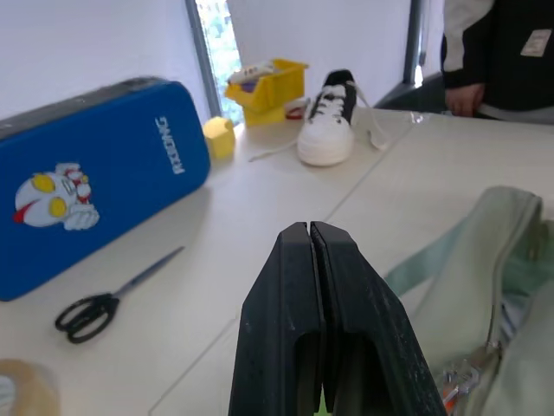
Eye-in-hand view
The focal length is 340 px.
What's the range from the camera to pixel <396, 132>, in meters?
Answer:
approximately 0.681 meters
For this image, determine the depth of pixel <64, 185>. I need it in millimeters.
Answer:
approximately 423 millimeters
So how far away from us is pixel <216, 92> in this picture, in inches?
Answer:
approximately 39.7 inches
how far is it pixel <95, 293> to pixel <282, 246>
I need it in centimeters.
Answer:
approximately 41.2 centimeters
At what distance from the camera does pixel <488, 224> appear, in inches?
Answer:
approximately 8.7 inches
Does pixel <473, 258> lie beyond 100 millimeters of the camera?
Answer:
yep
